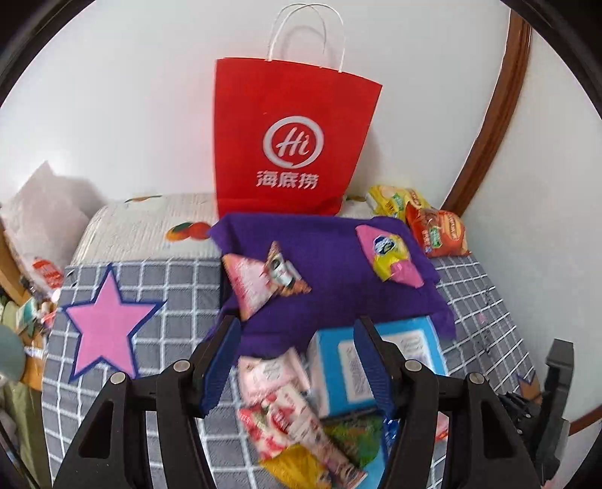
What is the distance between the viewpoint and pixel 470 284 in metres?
0.40

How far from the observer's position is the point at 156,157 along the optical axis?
354 mm

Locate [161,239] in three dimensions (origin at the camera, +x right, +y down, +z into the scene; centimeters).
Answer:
(-22.6, -3.7, 34.0)

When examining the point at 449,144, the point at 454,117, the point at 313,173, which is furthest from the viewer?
the point at 449,144

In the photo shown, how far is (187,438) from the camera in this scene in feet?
0.14

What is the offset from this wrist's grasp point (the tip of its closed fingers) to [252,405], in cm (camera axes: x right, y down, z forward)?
(-4.5, 11.2, 6.9)

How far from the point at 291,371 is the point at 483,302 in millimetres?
432

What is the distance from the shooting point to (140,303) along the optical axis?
25.8cm

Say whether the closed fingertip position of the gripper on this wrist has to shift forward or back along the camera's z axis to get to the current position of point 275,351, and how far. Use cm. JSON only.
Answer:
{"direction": "forward", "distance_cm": 11.1}

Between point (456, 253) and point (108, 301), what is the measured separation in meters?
0.67

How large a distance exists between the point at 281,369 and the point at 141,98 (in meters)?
0.47

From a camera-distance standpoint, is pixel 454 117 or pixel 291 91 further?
pixel 454 117

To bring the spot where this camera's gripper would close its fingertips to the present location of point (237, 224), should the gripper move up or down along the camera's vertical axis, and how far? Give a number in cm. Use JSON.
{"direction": "up", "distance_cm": 9.2}

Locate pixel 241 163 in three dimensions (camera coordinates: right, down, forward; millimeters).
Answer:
(-80, -143, 309)

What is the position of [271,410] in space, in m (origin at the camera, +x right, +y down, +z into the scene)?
(-0.026, 0.151, 0.197)

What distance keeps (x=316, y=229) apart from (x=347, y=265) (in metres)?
0.08

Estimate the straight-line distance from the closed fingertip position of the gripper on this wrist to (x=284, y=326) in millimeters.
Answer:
156

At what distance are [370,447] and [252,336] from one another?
0.17 m

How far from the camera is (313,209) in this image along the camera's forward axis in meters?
0.40

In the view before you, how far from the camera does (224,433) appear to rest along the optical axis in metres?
0.18

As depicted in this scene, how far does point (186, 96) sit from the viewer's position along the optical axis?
0.29 metres

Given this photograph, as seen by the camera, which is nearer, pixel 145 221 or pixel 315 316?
pixel 315 316

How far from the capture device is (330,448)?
0.535ft

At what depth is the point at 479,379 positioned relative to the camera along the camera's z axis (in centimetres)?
5.7

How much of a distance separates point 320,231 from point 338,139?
0.15 metres

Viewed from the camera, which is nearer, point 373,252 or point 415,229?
point 373,252

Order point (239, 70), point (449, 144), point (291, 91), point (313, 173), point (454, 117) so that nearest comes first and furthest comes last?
point (239, 70) → point (291, 91) → point (313, 173) → point (454, 117) → point (449, 144)
